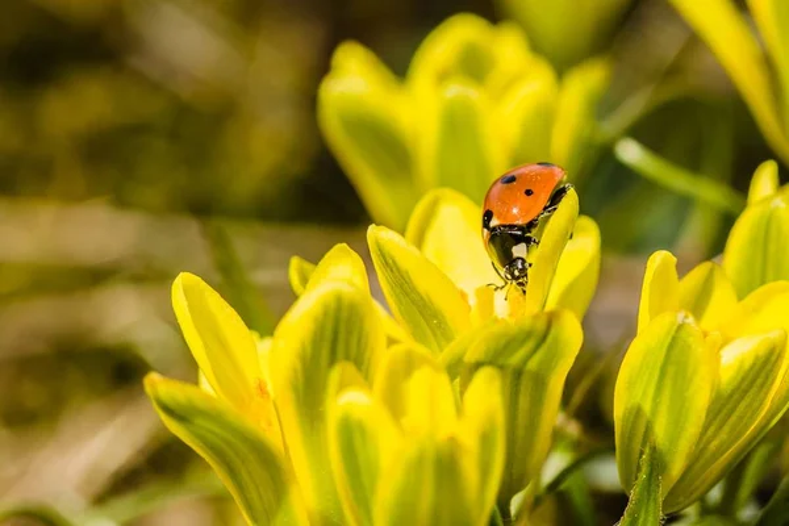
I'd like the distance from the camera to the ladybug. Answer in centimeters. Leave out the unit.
8.1
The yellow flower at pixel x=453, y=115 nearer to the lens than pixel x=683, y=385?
No.
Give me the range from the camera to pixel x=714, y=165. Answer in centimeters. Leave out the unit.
12.9
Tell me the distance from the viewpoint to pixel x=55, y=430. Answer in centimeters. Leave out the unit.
13.4
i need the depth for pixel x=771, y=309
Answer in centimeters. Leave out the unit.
7.4
